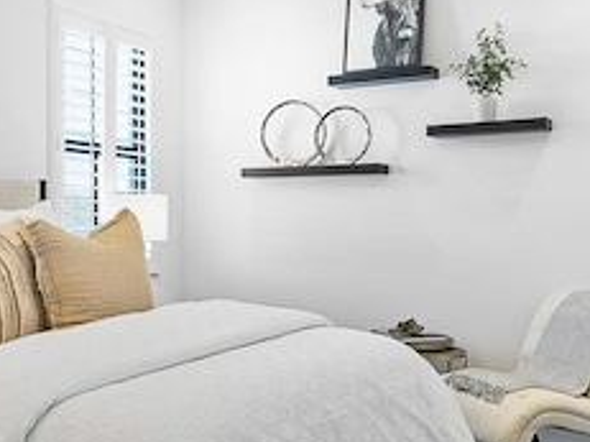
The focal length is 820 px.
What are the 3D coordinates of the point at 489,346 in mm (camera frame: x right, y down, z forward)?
(1013, 664, 4443)

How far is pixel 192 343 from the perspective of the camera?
2.44m

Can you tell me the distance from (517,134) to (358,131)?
2.99 feet

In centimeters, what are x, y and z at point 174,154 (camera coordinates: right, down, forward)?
(-80, -44, 534)

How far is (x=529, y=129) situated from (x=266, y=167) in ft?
5.23

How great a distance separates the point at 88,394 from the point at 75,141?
2.79 meters

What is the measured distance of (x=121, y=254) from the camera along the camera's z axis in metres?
3.13

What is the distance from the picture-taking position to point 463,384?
3.59m

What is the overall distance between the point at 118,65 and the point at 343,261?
1.79m

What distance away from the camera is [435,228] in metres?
4.61

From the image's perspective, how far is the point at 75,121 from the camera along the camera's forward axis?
4508mm

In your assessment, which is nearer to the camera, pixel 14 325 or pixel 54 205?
pixel 14 325

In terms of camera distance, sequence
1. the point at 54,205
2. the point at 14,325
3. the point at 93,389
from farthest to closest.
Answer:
the point at 54,205 → the point at 14,325 → the point at 93,389

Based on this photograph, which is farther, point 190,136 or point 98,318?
point 190,136

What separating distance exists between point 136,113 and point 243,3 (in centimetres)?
99

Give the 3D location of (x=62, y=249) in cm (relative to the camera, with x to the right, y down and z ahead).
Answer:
(-85, 10, 290)

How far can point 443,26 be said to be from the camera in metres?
4.61

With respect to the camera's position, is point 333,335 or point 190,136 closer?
point 333,335

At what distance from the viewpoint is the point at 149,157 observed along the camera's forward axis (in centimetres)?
510

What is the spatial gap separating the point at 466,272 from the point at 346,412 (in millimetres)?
2390

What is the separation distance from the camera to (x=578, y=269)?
13.9ft

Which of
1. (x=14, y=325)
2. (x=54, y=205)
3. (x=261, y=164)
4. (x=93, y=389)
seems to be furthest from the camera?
(x=261, y=164)

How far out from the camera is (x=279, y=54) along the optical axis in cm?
509
